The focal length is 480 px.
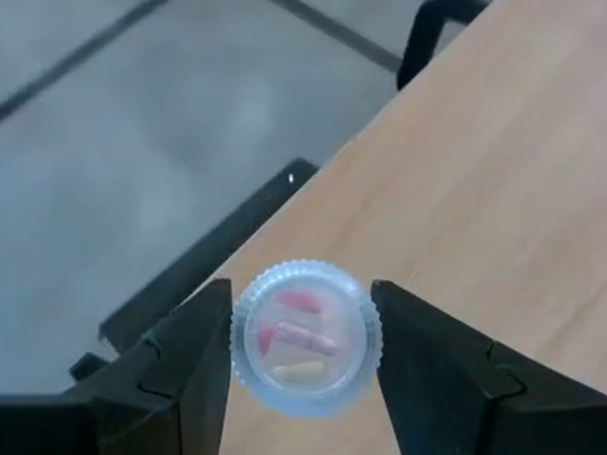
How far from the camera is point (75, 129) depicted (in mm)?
1422

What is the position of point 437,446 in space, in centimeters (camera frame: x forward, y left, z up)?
(7.5, -2.0, -3.4)

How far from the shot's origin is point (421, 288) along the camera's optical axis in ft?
0.791

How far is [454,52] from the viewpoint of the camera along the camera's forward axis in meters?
0.304

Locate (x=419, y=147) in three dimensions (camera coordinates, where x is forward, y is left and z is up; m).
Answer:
(0.274, -0.065, 0.045)

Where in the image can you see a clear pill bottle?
[304, 338]

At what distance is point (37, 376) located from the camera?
112.2cm

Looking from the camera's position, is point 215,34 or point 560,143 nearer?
point 560,143

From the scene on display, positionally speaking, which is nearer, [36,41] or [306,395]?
[306,395]

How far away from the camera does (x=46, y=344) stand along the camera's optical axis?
45.42 inches

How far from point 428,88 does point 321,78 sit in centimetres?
126.9

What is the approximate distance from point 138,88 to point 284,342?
155.9 centimetres

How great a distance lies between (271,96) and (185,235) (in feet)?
1.712

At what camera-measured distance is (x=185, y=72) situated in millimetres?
1517

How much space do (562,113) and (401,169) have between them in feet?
0.335

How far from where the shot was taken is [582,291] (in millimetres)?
241

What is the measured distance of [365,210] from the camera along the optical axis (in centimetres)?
25.6

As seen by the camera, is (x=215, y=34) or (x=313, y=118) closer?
(x=313, y=118)
